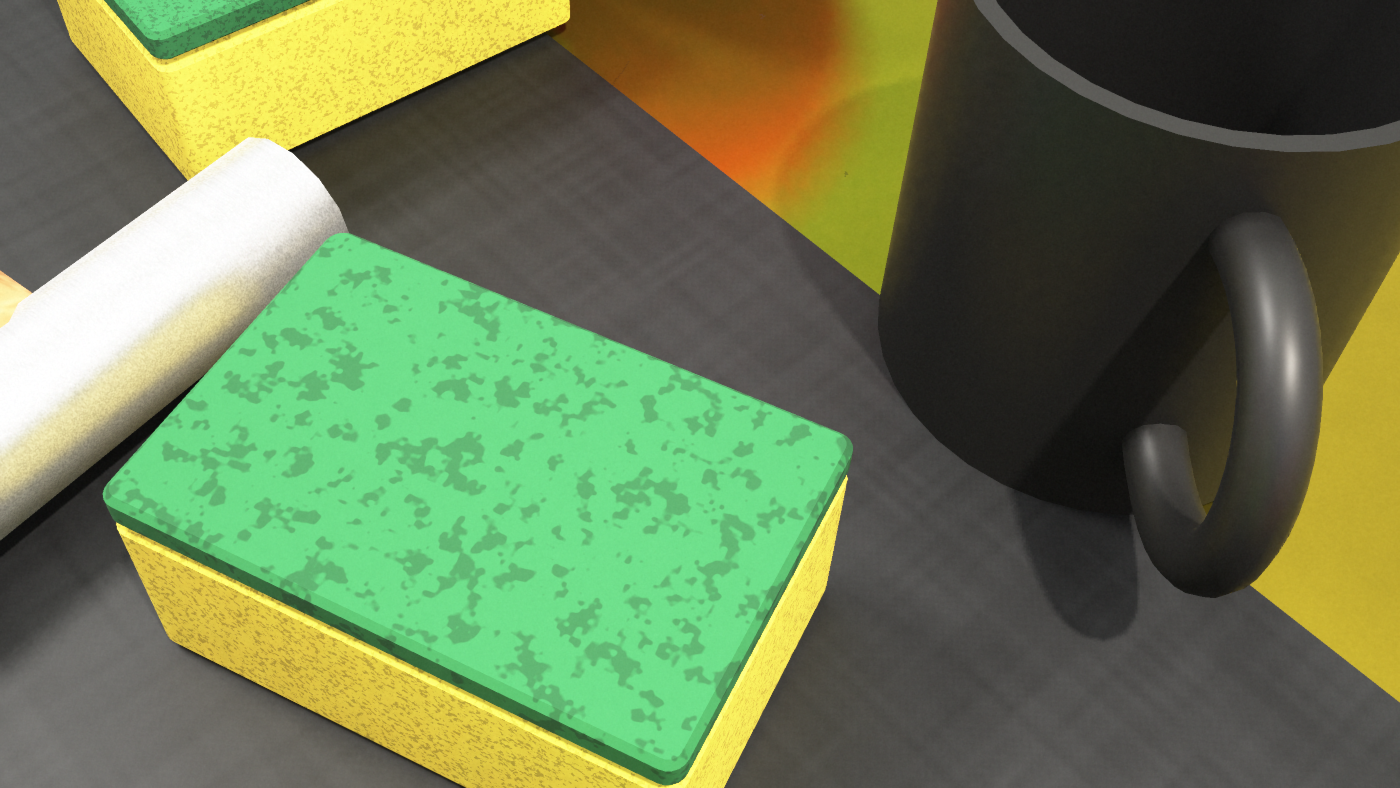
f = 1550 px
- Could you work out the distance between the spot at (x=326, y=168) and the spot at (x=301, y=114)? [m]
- I'd say 0.011m.
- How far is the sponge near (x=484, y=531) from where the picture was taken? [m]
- It's roughly 0.201m from the lens.
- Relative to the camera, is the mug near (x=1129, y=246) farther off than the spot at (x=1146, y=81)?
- No
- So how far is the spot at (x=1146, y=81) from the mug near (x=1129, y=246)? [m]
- Approximately 0.079m.
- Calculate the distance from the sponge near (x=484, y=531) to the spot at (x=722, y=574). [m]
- Straight line: 0.031m.
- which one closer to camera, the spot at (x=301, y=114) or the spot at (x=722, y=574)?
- Should be the spot at (x=722, y=574).
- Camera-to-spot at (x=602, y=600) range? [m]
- It's about 0.196m away.
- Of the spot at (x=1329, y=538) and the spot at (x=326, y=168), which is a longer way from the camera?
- the spot at (x=326, y=168)
